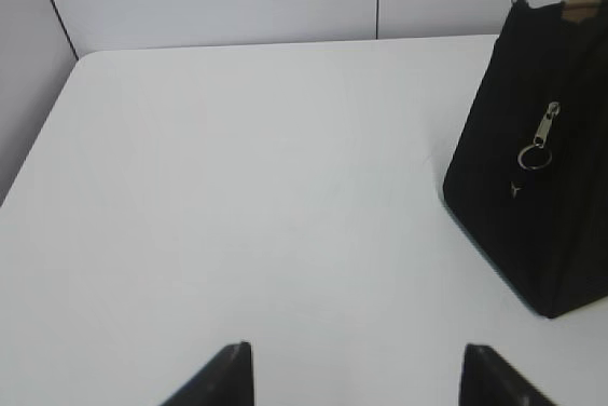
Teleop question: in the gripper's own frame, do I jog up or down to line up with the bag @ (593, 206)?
Down

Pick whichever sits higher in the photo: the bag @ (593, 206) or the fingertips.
The bag @ (593, 206)

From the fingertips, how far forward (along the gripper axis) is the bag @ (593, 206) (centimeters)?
Roughly 23.6 cm

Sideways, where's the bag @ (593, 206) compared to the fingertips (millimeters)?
Right 159 mm

